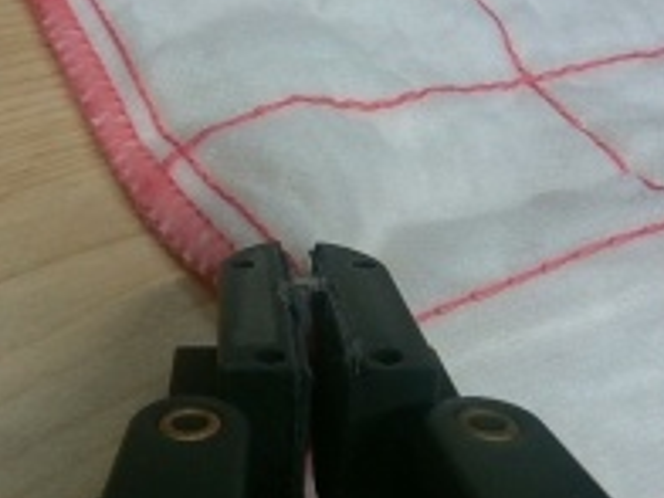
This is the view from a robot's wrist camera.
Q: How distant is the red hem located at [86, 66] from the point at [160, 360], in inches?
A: about 2.3 inches
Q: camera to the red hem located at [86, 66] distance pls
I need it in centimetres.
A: about 13.0 centimetres
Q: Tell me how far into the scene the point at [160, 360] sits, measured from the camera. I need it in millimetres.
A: about 106 millimetres
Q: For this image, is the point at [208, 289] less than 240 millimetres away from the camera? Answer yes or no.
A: yes
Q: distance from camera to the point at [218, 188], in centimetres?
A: about 12.6 centimetres
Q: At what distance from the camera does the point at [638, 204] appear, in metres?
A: about 0.154 metres
